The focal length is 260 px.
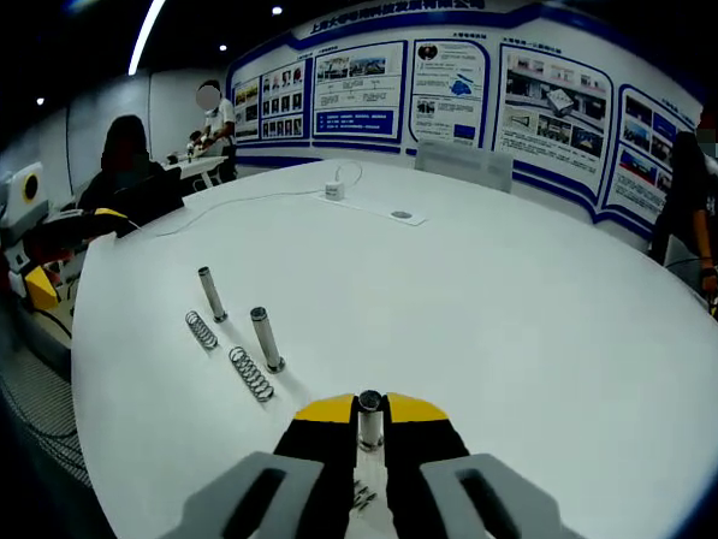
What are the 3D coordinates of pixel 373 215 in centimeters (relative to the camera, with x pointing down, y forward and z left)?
(-10.3, 48.1, -2.7)

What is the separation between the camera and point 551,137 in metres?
1.305

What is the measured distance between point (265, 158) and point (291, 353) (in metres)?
3.975

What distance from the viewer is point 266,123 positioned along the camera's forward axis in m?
3.109

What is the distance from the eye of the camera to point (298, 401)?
0.161m

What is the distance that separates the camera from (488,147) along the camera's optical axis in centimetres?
167.7

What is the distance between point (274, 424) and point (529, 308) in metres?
0.288

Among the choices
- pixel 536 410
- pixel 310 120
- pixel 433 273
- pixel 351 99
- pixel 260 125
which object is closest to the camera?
pixel 536 410

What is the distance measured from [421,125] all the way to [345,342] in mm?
2256

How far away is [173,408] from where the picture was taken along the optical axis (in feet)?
0.449

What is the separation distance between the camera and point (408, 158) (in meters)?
2.173

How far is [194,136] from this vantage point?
2397 millimetres

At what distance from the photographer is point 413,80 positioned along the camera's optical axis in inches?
69.18

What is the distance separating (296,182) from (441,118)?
1710mm

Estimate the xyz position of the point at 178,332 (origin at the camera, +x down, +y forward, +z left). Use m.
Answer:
(0.063, 0.206, 0.187)

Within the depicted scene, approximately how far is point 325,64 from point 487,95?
71.28 inches

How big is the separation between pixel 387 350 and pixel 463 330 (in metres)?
0.079

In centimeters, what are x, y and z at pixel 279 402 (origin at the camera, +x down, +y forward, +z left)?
(9.5, 15.9, 5.9)

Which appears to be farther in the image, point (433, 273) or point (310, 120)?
point (310, 120)

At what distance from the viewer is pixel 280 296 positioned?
26.4cm

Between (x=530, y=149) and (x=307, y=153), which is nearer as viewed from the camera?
(x=530, y=149)

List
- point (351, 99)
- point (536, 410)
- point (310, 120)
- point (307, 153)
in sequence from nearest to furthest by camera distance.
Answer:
point (536, 410) → point (351, 99) → point (310, 120) → point (307, 153)
